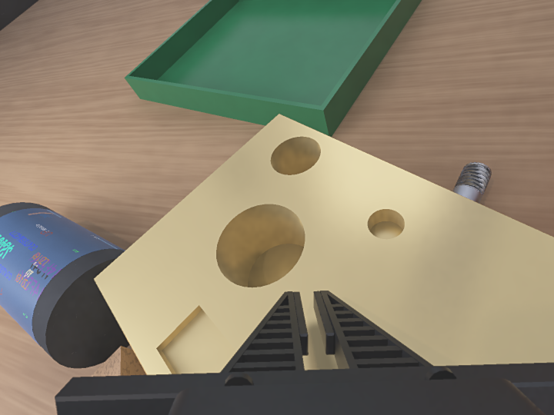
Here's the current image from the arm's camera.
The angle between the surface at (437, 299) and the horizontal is 0 degrees.
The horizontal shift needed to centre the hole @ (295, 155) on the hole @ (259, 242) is 2.2 inches.
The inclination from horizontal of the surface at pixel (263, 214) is 90 degrees.
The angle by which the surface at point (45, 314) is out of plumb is 66 degrees.
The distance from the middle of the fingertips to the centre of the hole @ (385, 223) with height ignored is 1.9 inches.
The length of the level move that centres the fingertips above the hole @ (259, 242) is 1.7 inches.
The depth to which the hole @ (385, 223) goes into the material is 0.4 inches.
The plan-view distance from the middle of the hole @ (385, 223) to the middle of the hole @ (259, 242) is 2.3 inches.
